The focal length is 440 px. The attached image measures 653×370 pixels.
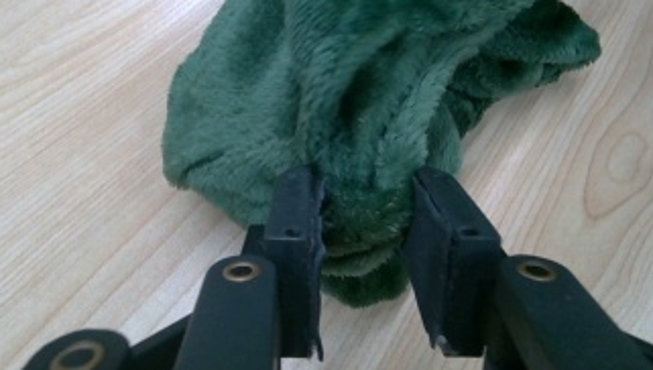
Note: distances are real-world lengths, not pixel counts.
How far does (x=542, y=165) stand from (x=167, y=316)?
149 millimetres

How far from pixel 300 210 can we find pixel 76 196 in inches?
4.93

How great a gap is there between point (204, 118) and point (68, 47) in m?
0.118

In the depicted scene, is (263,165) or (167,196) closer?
(263,165)

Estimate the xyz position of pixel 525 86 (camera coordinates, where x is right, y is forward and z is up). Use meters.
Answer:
(0.075, 0.167, 0.037)

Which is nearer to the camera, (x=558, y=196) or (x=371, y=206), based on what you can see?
(x=371, y=206)

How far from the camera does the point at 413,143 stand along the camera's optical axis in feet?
0.303

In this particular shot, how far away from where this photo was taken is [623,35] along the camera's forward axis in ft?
0.648

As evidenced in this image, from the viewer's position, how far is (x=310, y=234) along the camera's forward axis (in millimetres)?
77

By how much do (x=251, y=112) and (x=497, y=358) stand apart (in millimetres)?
75

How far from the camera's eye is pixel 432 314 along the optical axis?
83mm

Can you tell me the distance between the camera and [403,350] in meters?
0.147

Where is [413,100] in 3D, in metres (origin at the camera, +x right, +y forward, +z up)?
(0.018, 0.093, 0.018)

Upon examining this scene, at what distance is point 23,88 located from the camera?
7.30 inches

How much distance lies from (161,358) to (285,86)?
0.206ft

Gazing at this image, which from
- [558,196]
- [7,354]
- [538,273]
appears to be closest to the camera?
[538,273]

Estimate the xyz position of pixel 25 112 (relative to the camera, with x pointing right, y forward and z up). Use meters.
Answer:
(-0.127, 0.181, 0.030)

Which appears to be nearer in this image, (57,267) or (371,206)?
(371,206)

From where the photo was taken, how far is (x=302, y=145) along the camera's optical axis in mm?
98

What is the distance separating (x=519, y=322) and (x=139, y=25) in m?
0.201

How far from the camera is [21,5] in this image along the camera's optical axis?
20.4cm

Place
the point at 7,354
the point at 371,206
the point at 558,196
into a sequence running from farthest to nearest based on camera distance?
the point at 558,196, the point at 7,354, the point at 371,206

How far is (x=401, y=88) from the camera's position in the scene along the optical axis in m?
0.094
